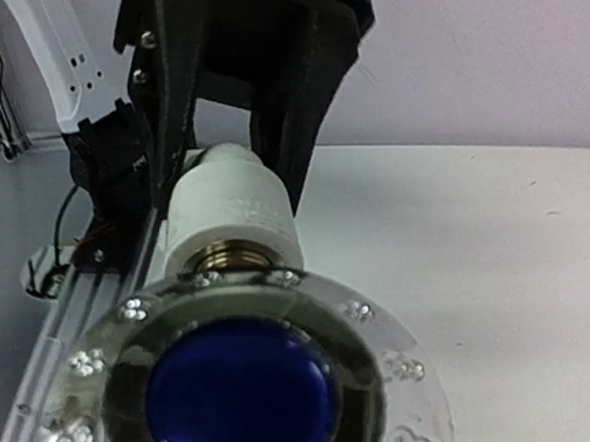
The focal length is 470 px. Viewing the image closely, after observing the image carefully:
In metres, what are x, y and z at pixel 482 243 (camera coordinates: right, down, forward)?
(0.225, 0.027, 0.539)

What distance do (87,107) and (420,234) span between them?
1.316ft

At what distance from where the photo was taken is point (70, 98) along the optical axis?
1.394 feet

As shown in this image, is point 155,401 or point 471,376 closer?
point 155,401

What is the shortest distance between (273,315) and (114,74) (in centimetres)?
44.2

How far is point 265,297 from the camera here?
0.09 meters

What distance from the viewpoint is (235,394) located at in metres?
0.08

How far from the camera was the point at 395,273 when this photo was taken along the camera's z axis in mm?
511

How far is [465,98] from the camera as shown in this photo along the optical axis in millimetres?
659

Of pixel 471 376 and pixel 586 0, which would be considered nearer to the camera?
pixel 471 376

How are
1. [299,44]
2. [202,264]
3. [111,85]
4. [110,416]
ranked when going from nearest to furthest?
[110,416], [202,264], [299,44], [111,85]

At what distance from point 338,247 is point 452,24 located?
34.3 centimetres

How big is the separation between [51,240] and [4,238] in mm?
80

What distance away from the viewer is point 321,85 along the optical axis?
16.0cm

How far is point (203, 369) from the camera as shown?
0.256ft

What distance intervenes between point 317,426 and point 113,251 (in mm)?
493

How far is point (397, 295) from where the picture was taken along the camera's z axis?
48.9cm

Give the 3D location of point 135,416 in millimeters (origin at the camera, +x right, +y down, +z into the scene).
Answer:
(-26, 33, 71)

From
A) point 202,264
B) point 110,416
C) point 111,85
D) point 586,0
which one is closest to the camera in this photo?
point 110,416

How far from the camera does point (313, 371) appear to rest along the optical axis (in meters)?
0.08

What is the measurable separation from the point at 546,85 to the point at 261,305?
711 millimetres

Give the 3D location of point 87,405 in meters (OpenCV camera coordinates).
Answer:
(-0.036, 0.033, 0.074)
